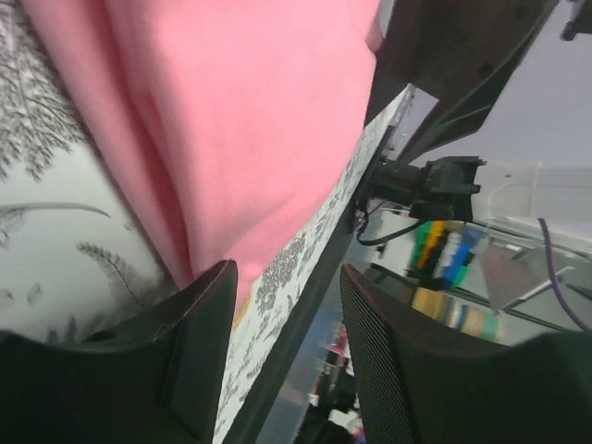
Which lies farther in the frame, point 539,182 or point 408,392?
point 539,182

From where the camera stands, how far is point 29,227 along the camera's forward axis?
77 millimetres

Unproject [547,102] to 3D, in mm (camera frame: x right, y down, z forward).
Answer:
(458, -218, 635)

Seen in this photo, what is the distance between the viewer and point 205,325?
0.099 metres

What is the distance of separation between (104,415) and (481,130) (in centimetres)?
81.6

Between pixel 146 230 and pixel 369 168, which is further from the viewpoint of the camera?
pixel 369 168

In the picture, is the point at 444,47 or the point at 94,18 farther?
the point at 444,47

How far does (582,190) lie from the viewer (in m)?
0.402

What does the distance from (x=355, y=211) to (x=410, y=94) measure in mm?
310

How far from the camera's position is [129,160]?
0.094 meters

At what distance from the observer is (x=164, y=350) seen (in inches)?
2.63

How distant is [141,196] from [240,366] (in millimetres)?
185

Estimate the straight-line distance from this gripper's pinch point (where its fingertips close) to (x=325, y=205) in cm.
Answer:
19.3

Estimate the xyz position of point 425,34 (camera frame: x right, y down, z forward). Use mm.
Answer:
(99, -138, 260)

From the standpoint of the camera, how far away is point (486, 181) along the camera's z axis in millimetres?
460

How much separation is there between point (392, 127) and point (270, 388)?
17.17 inches

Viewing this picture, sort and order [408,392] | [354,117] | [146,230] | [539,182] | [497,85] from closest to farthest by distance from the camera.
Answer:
[408,392]
[146,230]
[354,117]
[497,85]
[539,182]

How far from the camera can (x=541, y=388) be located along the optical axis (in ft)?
0.115

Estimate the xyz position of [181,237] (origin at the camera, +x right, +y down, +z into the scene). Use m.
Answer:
(-0.036, 0.004, 0.122)

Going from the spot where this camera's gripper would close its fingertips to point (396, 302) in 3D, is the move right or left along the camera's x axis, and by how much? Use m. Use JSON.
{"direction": "right", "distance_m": 0.031}

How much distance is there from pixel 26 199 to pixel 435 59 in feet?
0.924

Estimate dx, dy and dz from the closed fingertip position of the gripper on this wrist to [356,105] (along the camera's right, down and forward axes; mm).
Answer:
(40, -86, 55)

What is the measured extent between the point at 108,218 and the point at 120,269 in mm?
19

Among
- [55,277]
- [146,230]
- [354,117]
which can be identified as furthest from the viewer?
[354,117]

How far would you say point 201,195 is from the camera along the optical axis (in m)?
0.109

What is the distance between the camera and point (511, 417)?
4.0 centimetres

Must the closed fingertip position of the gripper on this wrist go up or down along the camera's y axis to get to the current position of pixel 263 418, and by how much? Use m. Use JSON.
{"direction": "down", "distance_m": 0.186}
